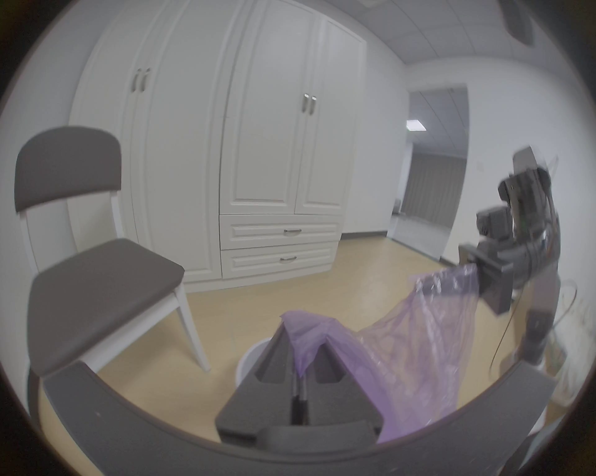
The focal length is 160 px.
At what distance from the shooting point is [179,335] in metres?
0.53

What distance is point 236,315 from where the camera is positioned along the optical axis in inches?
28.03

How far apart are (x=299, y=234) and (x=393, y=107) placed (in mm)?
2297

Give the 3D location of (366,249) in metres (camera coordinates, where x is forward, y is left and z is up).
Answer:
(1.787, -0.798, -0.123)

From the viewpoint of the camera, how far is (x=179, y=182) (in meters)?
0.57

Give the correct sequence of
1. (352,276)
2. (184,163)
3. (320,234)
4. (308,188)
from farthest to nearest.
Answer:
(352,276) > (320,234) > (308,188) > (184,163)

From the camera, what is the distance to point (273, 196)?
2.627ft

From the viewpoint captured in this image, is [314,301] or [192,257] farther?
[314,301]

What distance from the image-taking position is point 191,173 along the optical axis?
57.6 cm

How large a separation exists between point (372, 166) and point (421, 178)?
4.82 m

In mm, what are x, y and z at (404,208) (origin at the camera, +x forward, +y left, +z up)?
(5297, -4014, 1142)

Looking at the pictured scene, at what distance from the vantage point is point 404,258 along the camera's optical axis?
1.68 metres

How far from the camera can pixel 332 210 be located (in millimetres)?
1017

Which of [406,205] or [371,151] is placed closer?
[371,151]

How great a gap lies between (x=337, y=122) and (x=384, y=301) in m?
1.15

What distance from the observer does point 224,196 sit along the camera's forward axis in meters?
0.69

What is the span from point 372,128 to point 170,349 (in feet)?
8.20

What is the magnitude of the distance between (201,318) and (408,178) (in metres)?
6.92

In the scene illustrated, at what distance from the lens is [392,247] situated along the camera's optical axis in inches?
78.84

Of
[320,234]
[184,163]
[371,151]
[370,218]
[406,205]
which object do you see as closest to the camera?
[184,163]

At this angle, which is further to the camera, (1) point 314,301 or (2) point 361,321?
(1) point 314,301

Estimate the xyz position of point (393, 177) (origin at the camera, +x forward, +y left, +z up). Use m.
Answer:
(2.065, -1.411, 0.910)

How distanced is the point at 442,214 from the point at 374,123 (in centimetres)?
506.6
